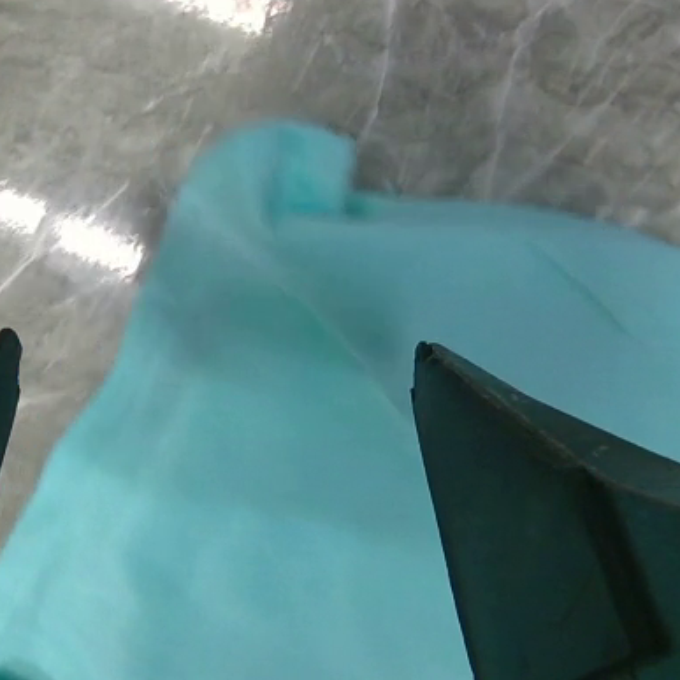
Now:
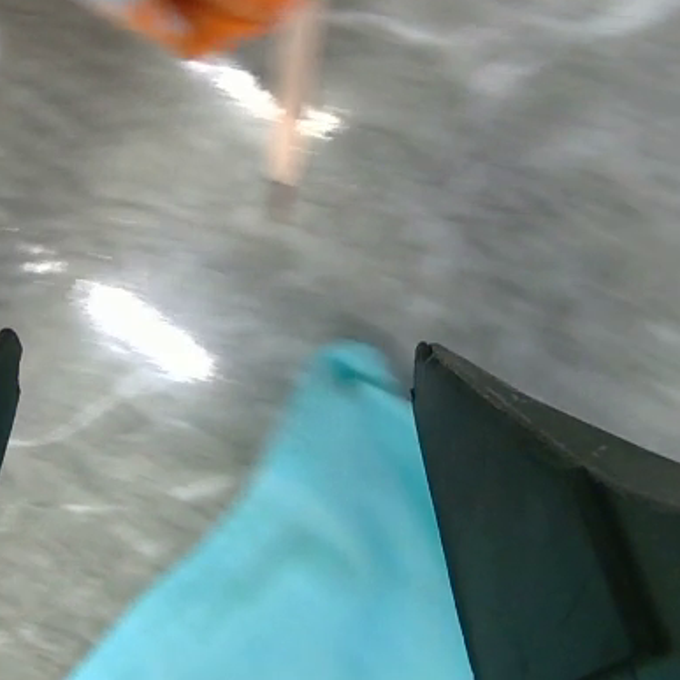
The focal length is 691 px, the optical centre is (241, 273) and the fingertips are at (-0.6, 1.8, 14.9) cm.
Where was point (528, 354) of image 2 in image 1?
[524, 100]
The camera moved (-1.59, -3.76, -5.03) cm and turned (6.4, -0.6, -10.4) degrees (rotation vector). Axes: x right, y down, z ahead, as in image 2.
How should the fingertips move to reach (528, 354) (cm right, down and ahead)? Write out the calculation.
In image 1: (524, 100)
Lens distortion: small
Without the rotation = (524, 100) rotated by (-6.4, 0.6, 10.4) degrees = (547, 233)
Shift in y = 233 - 354 = -121 px
Pixels from centre = 233 - 273 = -40 px
Depth = (focal length * move down - pixels from centre * move ahead) / shift = (691 * (-3.76) - (-40) * (-5.03)) / (-121) = (-2598.16 - 201.2) / (-121) = -2799.36 / (-121) = 23.1 cm
Right of the camera = (x - centre x) * depth / focal length = (528 - 241) * 23.1 / 691 = 9.6 cm
Down from the camera = (y - centre y) * depth / focal length = (354 - 273) * 23.1 / 691 = 2.7 cm
Offset = (right, down, depth) - fingertips = (9.6, 2.7, 23.1) - (-0.6, 1.8, 14.9) = (10.2, 0.9, 8.2) cm
If I closed now, would that point be between the fingertips? no
